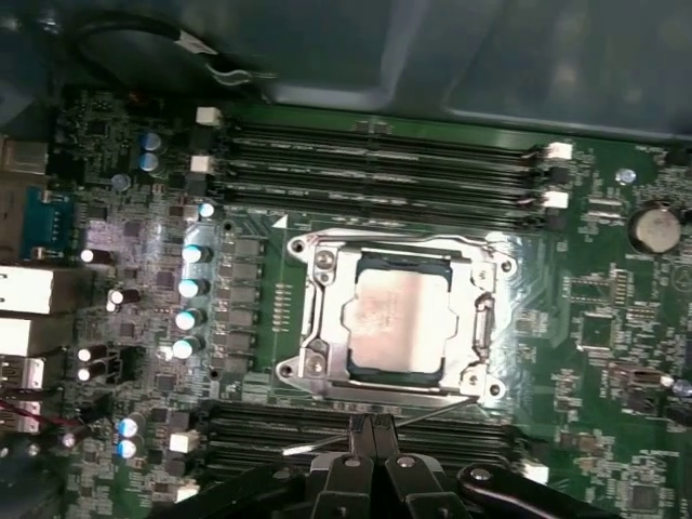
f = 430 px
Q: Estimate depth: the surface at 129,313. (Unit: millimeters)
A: The surface at 129,313 has a depth from the camera of 192 mm.
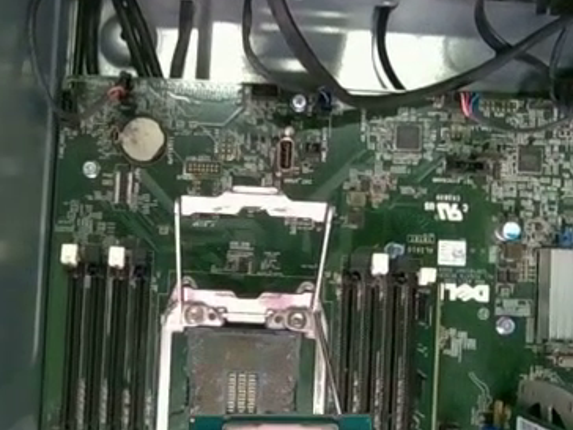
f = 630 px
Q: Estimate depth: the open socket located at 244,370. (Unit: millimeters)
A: The open socket located at 244,370 has a depth from the camera of 280 mm.
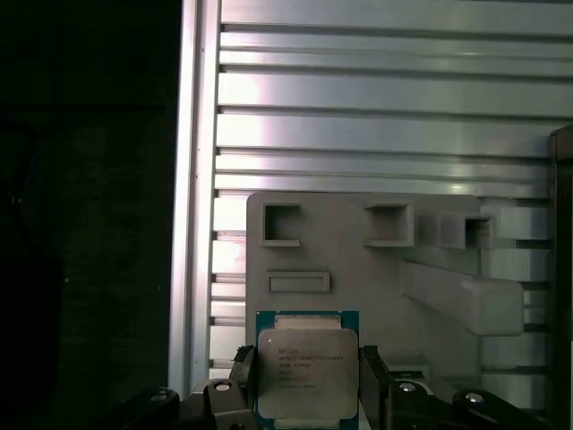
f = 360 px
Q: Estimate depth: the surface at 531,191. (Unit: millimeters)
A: The surface at 531,191 has a depth from the camera of 336 mm.
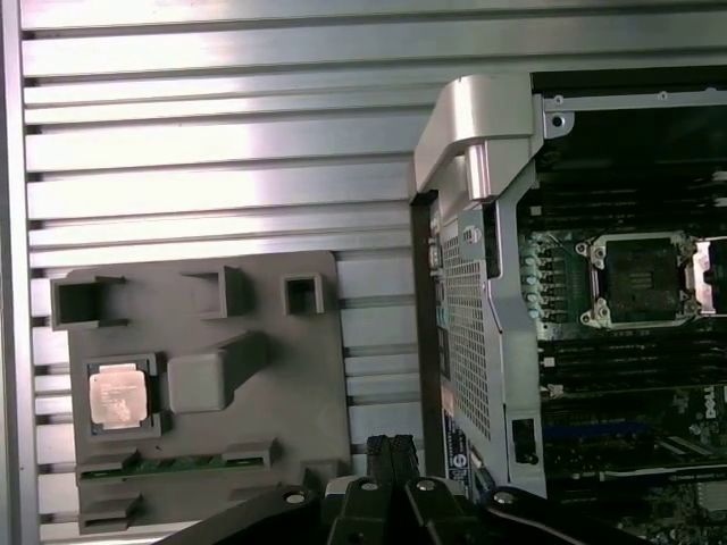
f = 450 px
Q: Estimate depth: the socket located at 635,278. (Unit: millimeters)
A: The socket located at 635,278 has a depth from the camera of 354 mm.
